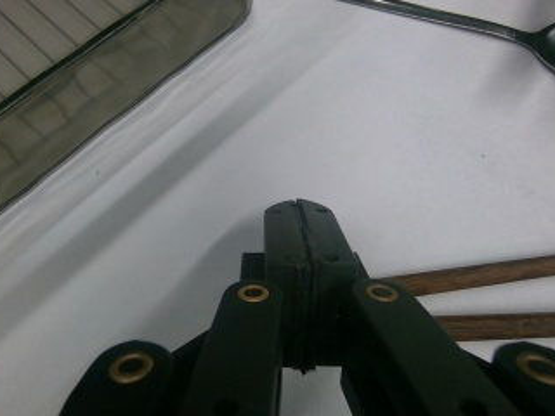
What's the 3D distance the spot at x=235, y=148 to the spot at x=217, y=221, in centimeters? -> Around 2.6 cm, point to point.
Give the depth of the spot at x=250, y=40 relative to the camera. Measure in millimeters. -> Estimated at 140 mm.
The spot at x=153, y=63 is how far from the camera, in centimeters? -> 12.3 cm from the camera.
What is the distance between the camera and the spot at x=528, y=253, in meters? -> It's about 0.118 m away.
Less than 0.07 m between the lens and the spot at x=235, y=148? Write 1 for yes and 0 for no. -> 0
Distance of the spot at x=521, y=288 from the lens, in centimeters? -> 11.4 cm from the camera.
